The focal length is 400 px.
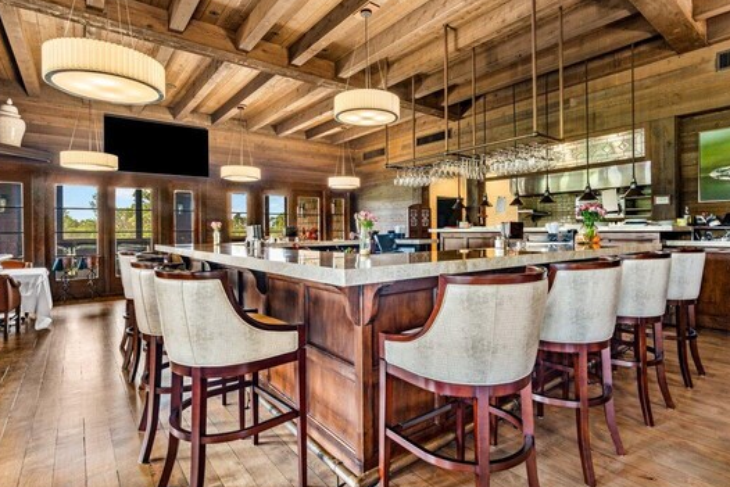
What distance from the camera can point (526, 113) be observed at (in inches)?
273

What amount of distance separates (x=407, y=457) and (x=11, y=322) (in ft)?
19.3

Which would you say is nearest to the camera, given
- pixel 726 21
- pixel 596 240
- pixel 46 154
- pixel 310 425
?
pixel 310 425

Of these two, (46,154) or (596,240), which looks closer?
(596,240)

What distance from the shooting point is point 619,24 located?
4.83m

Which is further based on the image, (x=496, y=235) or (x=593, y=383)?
(x=496, y=235)

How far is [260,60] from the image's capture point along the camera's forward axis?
484 cm

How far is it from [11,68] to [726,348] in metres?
9.64

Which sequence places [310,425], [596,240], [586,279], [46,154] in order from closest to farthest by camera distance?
[586,279], [310,425], [596,240], [46,154]

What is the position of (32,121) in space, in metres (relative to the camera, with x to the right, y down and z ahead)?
(-5.64, -2.09, 7.01)

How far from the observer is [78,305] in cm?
685

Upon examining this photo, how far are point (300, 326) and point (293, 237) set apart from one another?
507 centimetres

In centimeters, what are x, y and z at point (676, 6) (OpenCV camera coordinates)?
(304, -231, 372)

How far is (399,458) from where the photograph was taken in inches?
83.2

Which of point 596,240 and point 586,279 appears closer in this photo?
point 586,279

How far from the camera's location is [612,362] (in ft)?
7.59

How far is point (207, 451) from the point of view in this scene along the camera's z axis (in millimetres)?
2326

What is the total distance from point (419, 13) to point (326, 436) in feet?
13.3

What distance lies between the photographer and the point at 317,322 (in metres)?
2.33

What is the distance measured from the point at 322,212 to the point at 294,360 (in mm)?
8411

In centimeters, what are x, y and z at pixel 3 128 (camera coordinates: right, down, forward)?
(-528, -170, 605)

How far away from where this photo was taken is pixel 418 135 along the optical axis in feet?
29.8

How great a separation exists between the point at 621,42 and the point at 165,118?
7766mm
